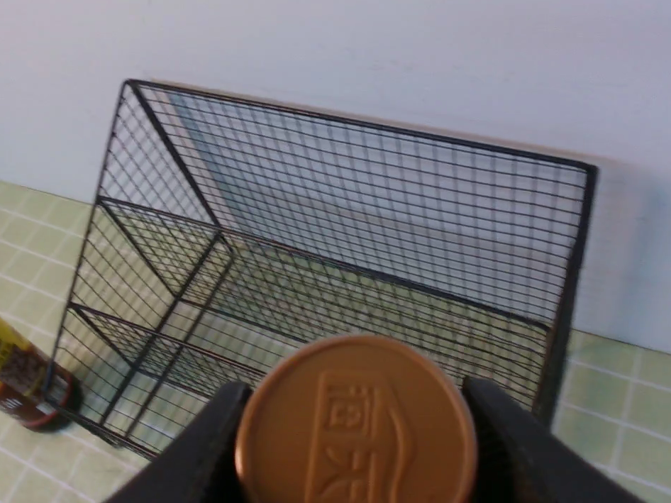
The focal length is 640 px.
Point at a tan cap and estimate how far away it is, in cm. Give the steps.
Position in the image: (355, 434)
Endpoints: (242, 419), (472, 419)
Apparent span = 472 − 242 = 230 px
Physical span ≈ 3.2 cm
Distance from the camera = focal length × physical span ÷ apparent span = 640 × 3.2 ÷ 230 = 8.9 cm
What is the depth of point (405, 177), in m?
0.490
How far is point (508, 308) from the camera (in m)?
0.591
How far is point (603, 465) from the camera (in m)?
0.519
